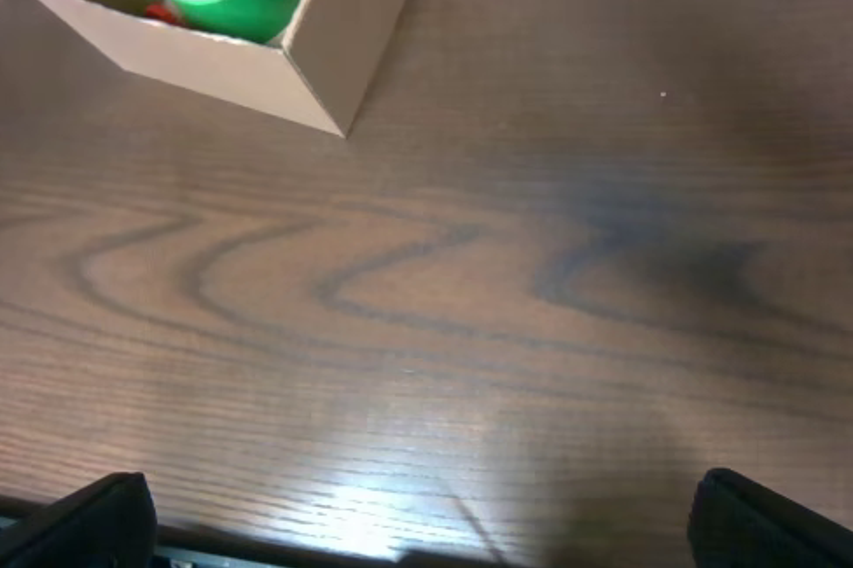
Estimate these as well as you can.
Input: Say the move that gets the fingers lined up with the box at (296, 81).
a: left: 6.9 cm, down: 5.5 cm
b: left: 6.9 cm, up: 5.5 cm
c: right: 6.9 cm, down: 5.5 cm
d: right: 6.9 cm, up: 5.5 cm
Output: b
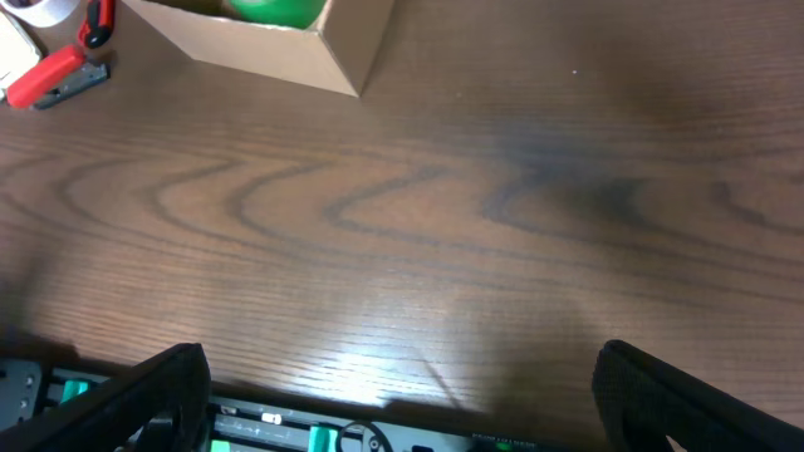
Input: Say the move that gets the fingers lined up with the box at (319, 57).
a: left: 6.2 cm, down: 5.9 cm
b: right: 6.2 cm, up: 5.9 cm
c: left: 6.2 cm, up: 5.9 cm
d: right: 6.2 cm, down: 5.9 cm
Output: c
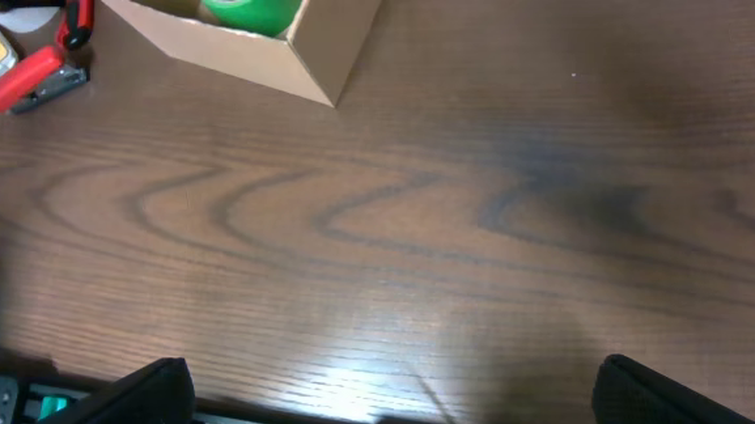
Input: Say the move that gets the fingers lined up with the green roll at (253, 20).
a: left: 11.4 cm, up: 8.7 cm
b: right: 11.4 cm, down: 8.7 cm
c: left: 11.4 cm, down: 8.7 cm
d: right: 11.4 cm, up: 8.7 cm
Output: a
